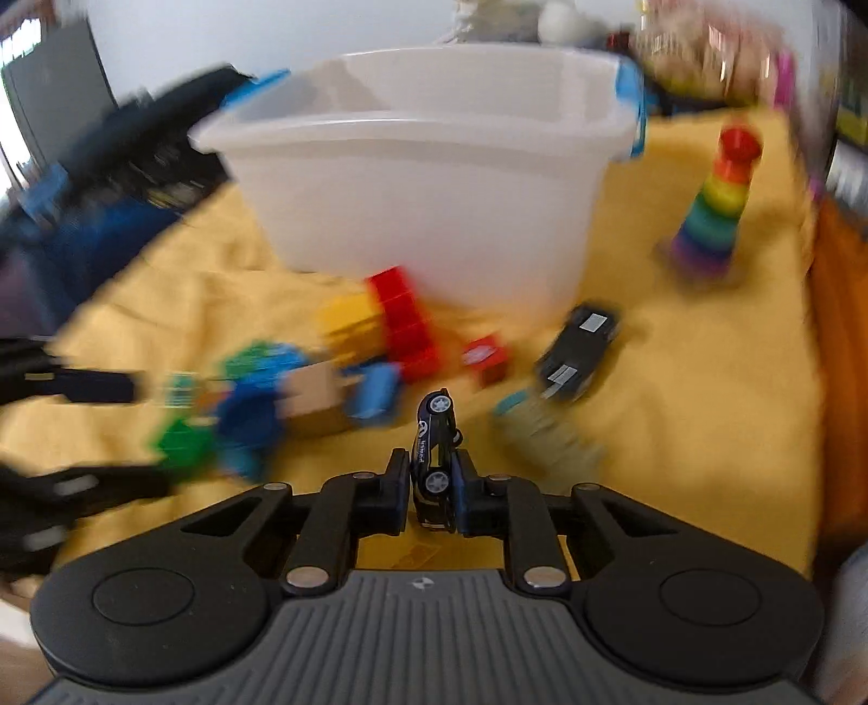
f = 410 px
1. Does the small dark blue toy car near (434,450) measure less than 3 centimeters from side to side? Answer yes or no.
Yes
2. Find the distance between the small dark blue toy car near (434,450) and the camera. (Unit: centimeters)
About 12.7 centimeters
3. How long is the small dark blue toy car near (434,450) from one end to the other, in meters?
About 0.048 meters
